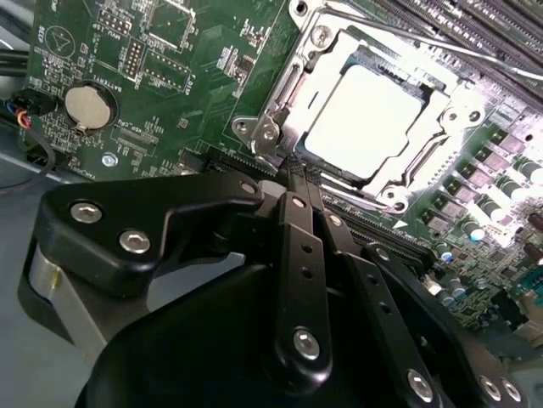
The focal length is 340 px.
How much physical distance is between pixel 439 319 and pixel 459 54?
0.11 meters

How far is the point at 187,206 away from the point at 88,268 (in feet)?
0.10

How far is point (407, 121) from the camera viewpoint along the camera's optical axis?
0.15 metres

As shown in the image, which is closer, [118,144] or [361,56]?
[361,56]

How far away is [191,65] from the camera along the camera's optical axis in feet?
0.48

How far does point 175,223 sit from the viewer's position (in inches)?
3.46

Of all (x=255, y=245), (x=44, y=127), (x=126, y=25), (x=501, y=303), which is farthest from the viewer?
(x=501, y=303)

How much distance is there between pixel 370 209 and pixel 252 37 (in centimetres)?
10.4

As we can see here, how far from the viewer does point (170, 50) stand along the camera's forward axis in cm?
14.4

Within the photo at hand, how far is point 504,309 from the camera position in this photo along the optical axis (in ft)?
0.68

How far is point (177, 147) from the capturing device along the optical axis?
166 mm

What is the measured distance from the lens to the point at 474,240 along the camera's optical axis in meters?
0.19

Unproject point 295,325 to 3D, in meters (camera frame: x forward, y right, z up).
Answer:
(0.065, 0.005, -0.024)

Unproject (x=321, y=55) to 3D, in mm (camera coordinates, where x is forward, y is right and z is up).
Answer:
(139, 21, 61)

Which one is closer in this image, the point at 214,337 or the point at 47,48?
the point at 214,337

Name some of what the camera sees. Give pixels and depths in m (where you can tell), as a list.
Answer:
- thin wire lever [424, 38]
- cpu cover [283, 103]: 0.148 m

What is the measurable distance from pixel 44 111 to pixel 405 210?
184 mm

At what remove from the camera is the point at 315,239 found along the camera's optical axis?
9.9cm
